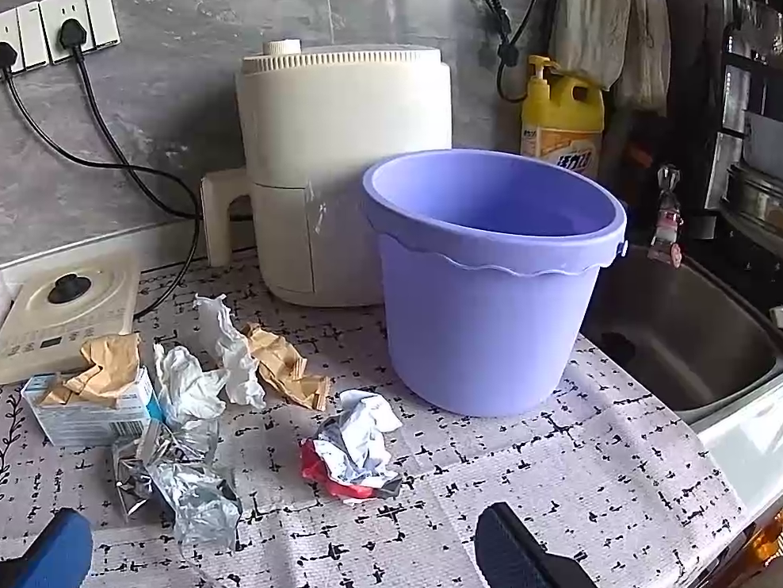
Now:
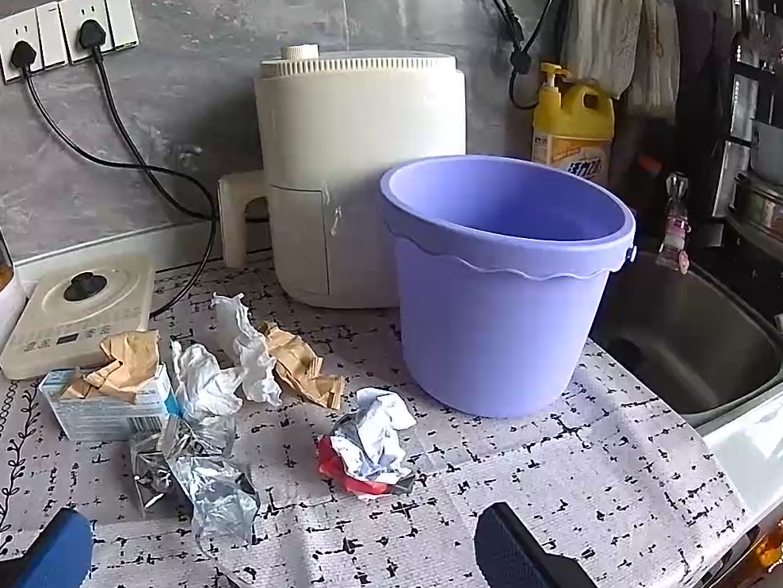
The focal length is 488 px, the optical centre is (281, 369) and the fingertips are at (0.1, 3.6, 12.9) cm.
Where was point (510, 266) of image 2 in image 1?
[497, 263]
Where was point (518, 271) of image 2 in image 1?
[506, 268]
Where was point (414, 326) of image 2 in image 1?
[399, 325]
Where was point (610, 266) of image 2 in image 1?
[601, 261]
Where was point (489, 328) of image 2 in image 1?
[476, 326]
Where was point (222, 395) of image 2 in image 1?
[205, 398]
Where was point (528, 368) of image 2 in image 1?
[517, 366]
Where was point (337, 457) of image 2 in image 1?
[320, 462]
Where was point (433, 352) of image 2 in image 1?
[419, 351]
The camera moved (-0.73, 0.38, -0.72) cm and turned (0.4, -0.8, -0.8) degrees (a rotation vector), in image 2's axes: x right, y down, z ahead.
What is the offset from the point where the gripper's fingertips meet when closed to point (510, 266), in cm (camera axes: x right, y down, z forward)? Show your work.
Match in image 1: (497, 263)
Lens distortion: too large to triangulate
Depth ≈ 25.4 cm
Right of the camera ≈ 13.2 cm
Down from the camera ≈ -5.9 cm
Offset = (right, down, depth) - fingertips = (13.2, -5.9, 25.4) - (0.1, 3.6, 12.9) = (13.1, -9.5, 12.5) cm
Between the fingers? no
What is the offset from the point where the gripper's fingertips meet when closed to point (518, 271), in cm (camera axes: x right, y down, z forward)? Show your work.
Match in image 1: (506, 268)
Lens distortion: too large to triangulate
Depth ≈ 25.4 cm
Right of the camera ≈ 13.7 cm
Down from the camera ≈ -5.6 cm
Offset = (right, down, depth) - fingertips = (13.7, -5.6, 25.4) - (0.1, 3.6, 12.9) = (13.6, -9.2, 12.5) cm
Between the fingers? no
